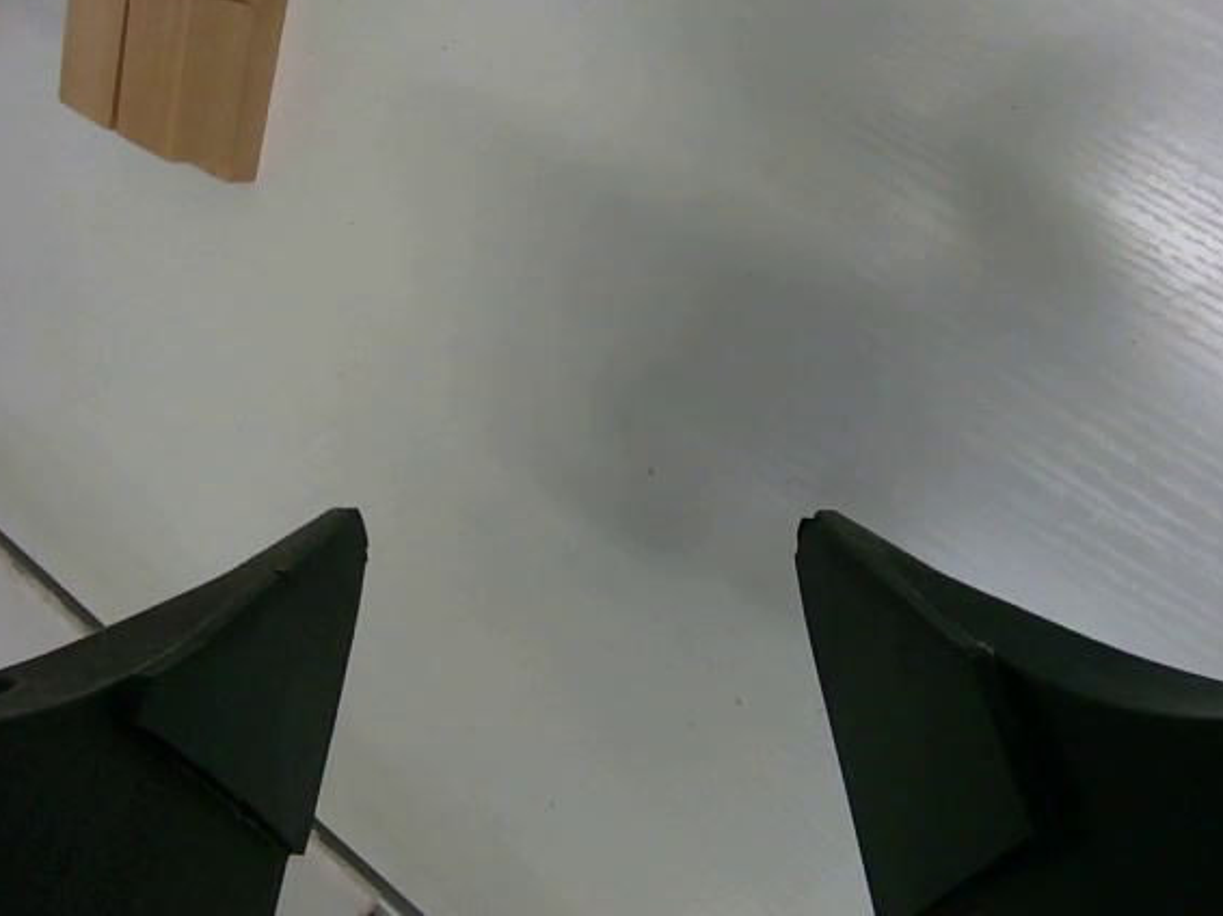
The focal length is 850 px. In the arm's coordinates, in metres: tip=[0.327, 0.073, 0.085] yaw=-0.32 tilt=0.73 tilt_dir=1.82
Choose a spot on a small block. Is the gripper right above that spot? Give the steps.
Small block: pixel (186, 31)
Where the gripper would land: (741, 400)
Offset right in the picture ≈ -0.157 m
Offset up in the picture ≈ 0.103 m
Picture right, in the arm's axes = (cos(yaw), sin(yaw)) = (cos(-0.32), sin(-0.32)) = (0.949, -0.315)
Picture up, in the arm's axes = (-sin(yaw), cos(yaw)) = (0.315, 0.949)
Move = offset right × picture right + offset up × picture up = -0.157 × (0.949, -0.315) + 0.103 × (0.315, 0.949) = (-0.117, 0.147) m
New position = tip + move = (0.327, 0.073) + (-0.117, 0.147) = (0.210, 0.220) m
Length of the move = √((-0.117)² + 0.147²) = 0.188 m
Lined up (within 0.02 m)? 0.188 ≥ 0.02, so no
